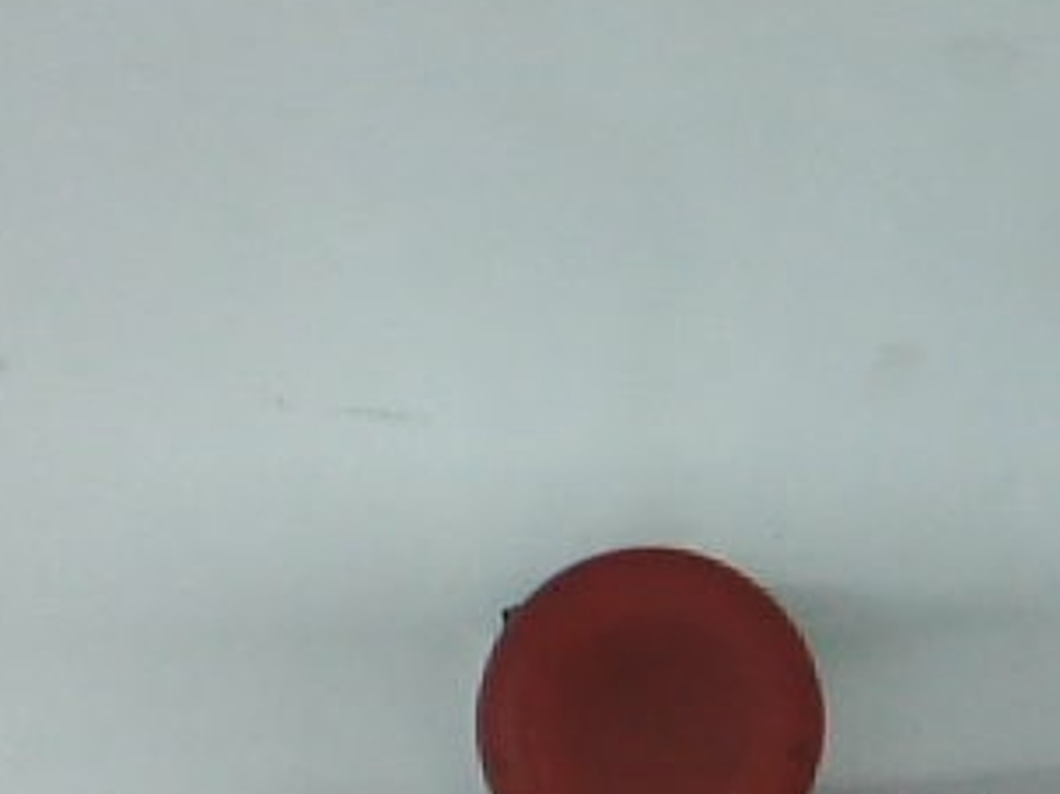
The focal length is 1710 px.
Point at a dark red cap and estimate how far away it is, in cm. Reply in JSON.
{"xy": [648, 715], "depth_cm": 19.1}
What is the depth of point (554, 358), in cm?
27.0
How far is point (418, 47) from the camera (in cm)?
27.2
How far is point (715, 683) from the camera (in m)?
0.193
